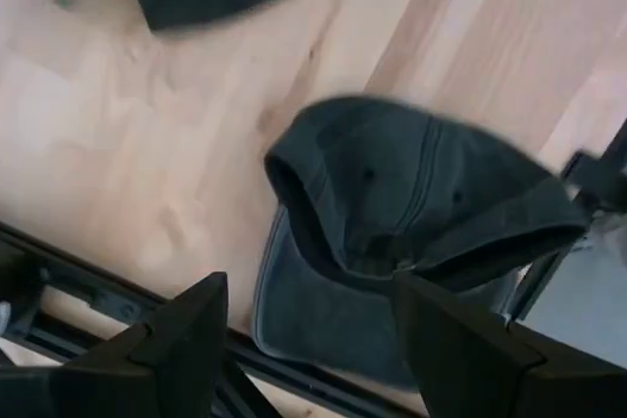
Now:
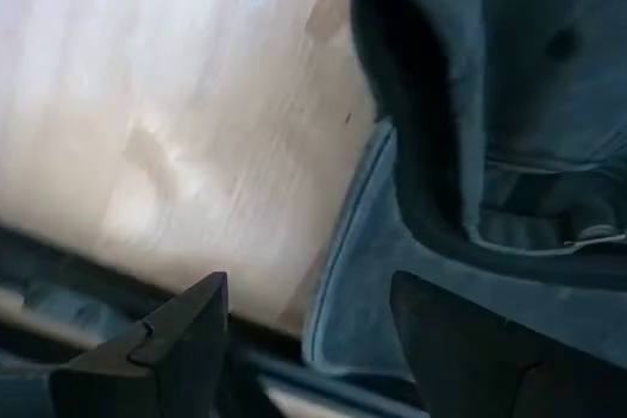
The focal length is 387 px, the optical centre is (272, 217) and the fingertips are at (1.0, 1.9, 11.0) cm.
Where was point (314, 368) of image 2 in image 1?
[264, 354]
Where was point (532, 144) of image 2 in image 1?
[368, 218]
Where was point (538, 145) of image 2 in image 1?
[370, 219]
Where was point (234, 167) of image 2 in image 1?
[216, 229]
